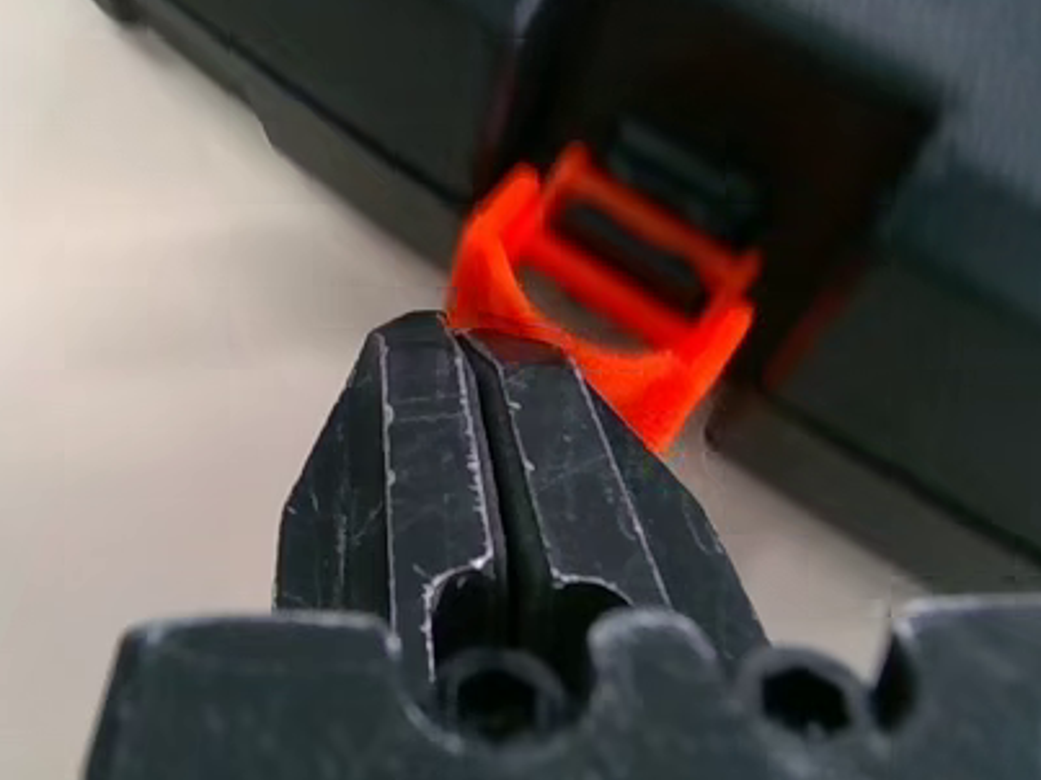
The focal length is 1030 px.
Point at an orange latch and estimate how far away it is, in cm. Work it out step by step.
Position in the image: (603, 277)
Edge pixels: (475, 209), (727, 366)
Size in pixels = √((727 - 475)² + (366 - 209)²) = 297 px
True size ≈ 2.9 cm
Distance = focal length × true size / size in pixels = 1030 × 2.9 / 297 = 10.1 cm
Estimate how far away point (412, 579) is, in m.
0.060
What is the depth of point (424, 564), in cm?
6.1
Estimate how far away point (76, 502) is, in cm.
13.3
